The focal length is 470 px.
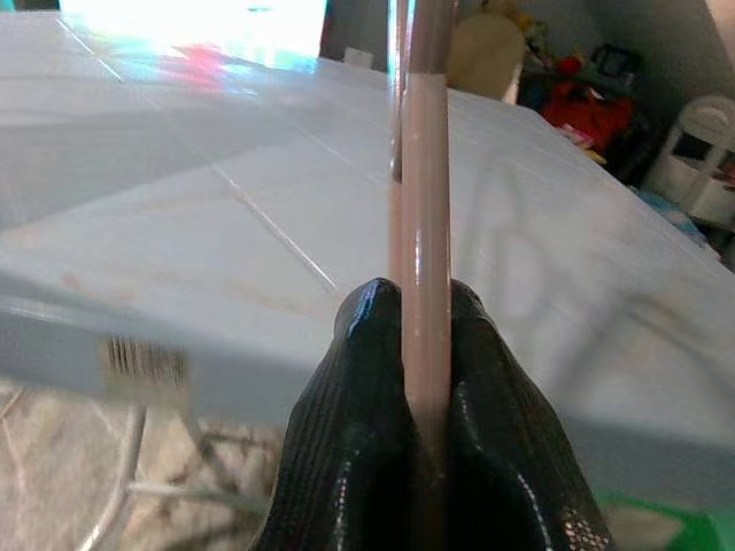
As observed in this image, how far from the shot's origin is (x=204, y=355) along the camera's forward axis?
0.608ft

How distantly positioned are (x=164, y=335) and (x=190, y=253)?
0.051 m

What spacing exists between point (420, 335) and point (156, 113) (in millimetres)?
389

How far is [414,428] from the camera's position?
6.1cm

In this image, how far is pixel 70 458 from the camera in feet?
2.707

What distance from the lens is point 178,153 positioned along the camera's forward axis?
31.4cm

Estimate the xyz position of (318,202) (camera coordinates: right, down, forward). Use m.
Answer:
(-0.031, -0.044, 0.297)

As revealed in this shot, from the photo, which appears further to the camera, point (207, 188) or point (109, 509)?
point (109, 509)

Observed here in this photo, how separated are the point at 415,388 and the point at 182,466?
92.6 cm

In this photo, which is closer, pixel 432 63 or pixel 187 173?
pixel 432 63

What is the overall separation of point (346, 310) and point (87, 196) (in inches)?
8.57

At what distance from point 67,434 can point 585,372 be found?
3.108ft

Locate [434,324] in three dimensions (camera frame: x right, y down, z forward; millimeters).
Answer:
(9, 7, 66)

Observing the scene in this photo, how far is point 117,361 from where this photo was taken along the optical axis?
0.186 metres

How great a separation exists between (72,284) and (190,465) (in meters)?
0.785

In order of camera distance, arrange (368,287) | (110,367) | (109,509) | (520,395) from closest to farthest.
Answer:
(520,395), (368,287), (110,367), (109,509)

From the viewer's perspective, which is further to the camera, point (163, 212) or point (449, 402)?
point (163, 212)

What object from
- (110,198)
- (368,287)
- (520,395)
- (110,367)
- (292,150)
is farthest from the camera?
(292,150)

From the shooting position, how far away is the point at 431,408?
63mm

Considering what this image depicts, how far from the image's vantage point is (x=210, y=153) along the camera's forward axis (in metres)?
0.328

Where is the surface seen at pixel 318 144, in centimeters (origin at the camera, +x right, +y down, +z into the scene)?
(-4.3, -11.1, 40.6)

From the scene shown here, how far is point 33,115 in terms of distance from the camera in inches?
12.52

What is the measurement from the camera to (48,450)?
0.830m
